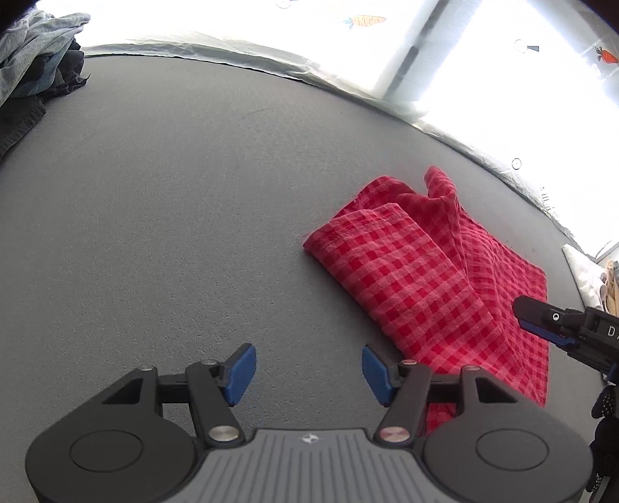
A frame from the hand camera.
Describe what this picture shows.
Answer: A wrist camera looks past a black gripper with blue fingertips at a crumpled piece of checked fabric on a plain tabletop, with another robot gripper reaching in from the right.
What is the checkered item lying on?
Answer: It is lying on a grey surface.
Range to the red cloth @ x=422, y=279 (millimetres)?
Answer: ~219mm.
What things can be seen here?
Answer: Red checkered cloth, two black grippers with blue tips, grey table, pile of clothes, whitish curtain
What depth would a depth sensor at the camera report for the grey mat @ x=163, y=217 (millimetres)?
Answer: ~214mm.
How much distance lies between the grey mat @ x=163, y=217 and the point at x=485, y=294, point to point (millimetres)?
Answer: ~314mm.
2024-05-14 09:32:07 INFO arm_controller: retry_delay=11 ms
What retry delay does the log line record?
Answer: 11 ms
